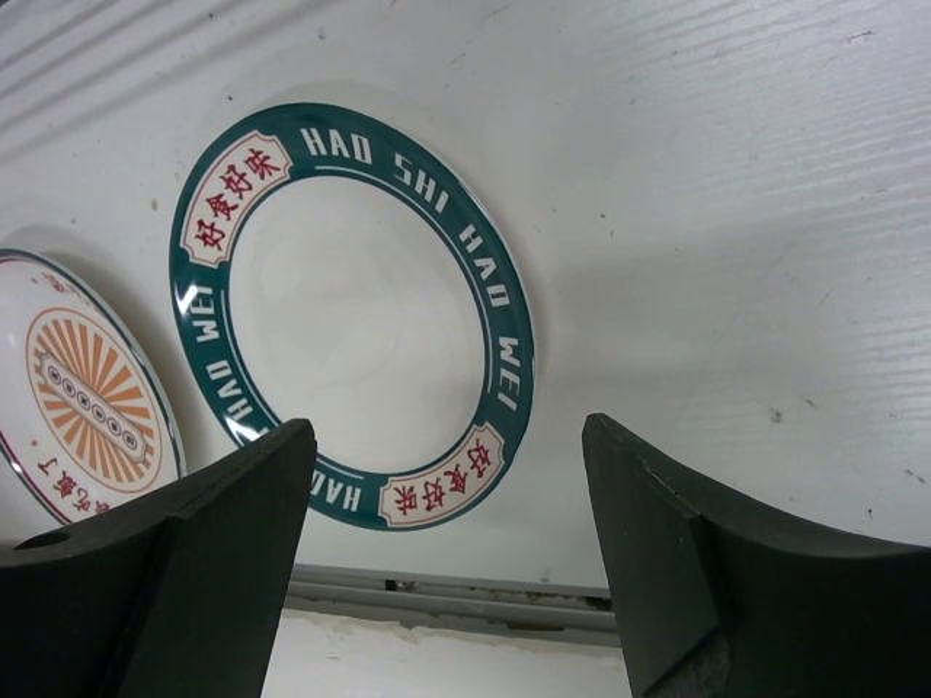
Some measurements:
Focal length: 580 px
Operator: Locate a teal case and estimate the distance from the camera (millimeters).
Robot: No teal case in view, so I can't say.
